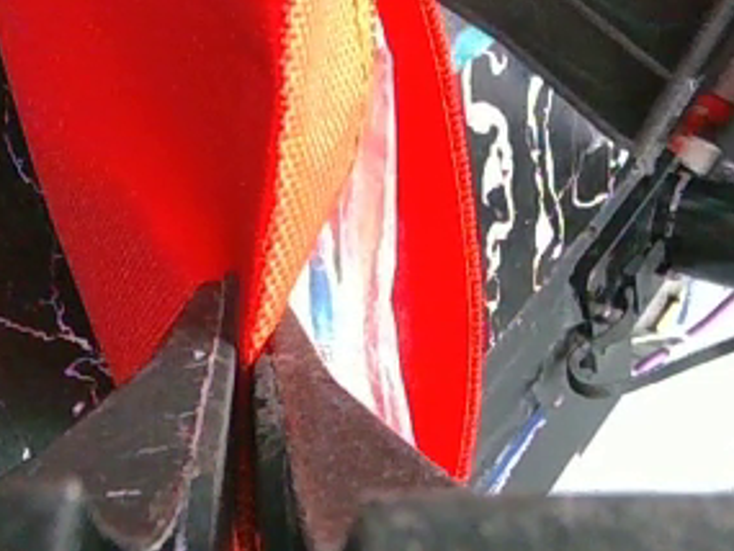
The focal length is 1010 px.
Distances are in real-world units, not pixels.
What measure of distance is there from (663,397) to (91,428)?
1.980ft

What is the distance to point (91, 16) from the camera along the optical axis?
0.134 meters

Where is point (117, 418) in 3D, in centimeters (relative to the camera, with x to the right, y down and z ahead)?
(-2.3, 1.3, 9.3)

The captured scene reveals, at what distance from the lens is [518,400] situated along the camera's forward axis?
0.481m

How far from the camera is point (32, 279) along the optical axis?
0.774 feet

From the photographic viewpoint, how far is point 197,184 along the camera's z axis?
126 mm

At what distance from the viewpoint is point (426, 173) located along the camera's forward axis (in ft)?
0.591

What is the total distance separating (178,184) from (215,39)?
2.5cm

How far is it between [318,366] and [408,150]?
0.244 feet

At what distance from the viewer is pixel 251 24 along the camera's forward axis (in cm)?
10.6

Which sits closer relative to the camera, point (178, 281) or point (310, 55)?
point (310, 55)

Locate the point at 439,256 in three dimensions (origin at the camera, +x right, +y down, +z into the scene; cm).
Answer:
(1.3, -0.4, 18.7)

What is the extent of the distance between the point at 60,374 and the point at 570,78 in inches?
6.13

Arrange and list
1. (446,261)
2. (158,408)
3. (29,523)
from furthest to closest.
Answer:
(446,261)
(158,408)
(29,523)

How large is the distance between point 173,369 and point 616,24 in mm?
192

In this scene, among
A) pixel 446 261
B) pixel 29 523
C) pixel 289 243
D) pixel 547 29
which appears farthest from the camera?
pixel 547 29

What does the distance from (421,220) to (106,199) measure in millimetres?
60

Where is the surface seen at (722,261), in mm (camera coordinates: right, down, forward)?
(178, -8, 532)

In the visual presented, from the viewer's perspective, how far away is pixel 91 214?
15.5 centimetres

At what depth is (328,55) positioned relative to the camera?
11.7 centimetres

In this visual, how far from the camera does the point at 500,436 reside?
0.474 m

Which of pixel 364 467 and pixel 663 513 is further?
pixel 364 467

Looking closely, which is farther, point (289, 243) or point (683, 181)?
point (683, 181)
